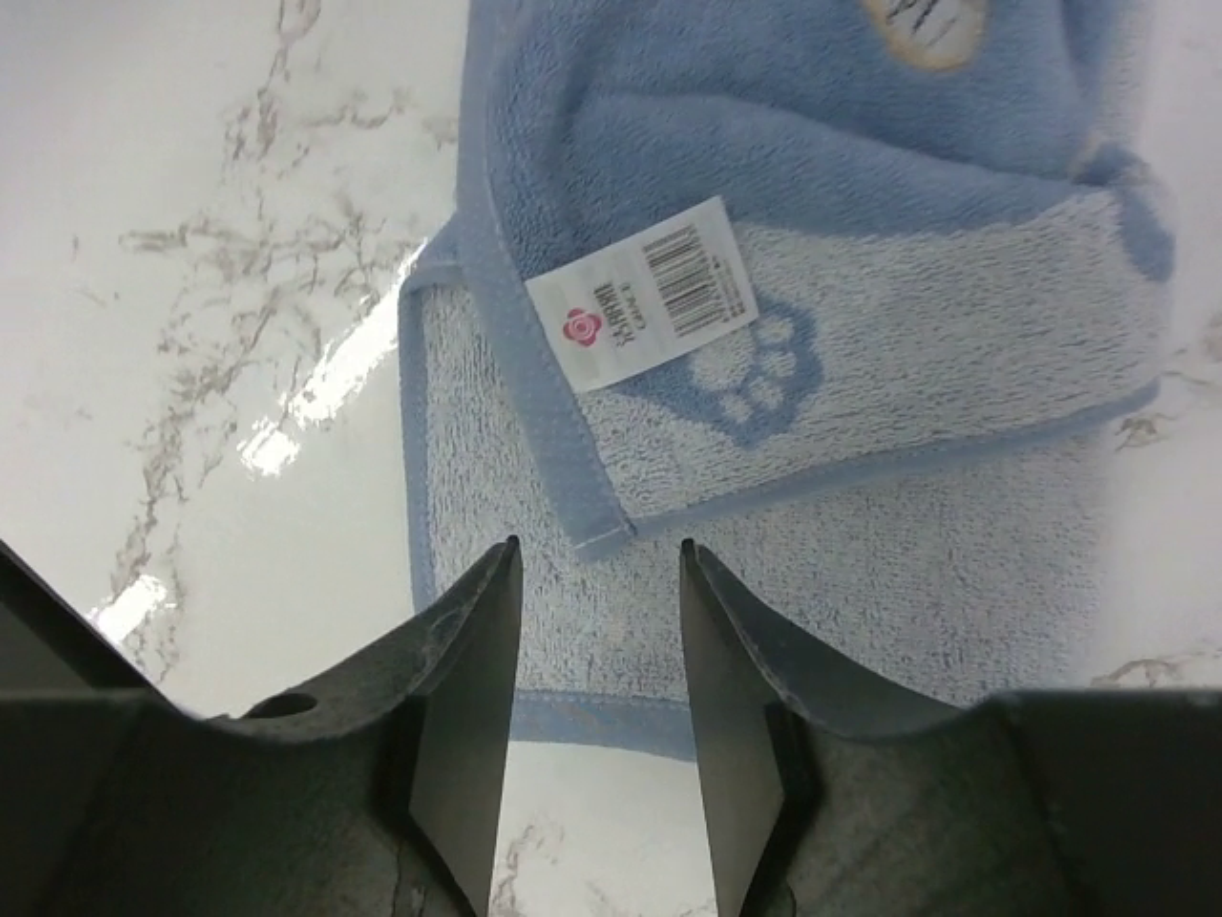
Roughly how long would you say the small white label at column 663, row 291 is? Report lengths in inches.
2.0 inches

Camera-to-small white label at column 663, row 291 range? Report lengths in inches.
7.1 inches

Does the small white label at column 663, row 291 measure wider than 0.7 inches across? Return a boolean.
True

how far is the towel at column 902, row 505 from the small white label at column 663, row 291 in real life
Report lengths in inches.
3.3 inches

